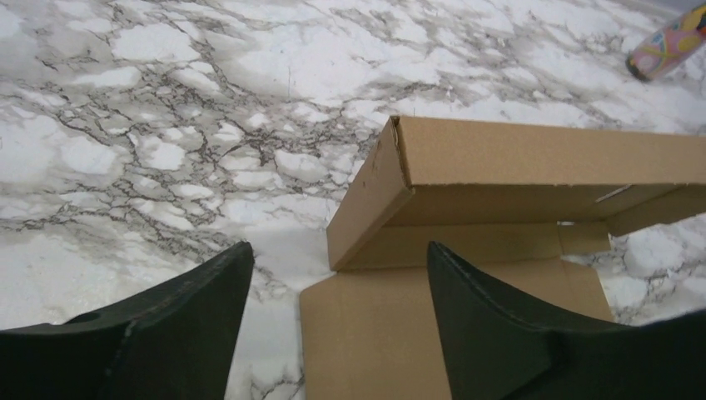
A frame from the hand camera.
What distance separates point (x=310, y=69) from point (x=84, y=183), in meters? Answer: 0.183 m
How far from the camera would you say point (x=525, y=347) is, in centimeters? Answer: 6.5 cm
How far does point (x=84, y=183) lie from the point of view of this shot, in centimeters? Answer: 22.0 cm
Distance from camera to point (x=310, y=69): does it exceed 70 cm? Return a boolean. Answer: false
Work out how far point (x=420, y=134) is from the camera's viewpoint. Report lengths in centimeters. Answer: 13.7 cm
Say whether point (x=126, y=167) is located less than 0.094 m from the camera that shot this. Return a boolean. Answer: false
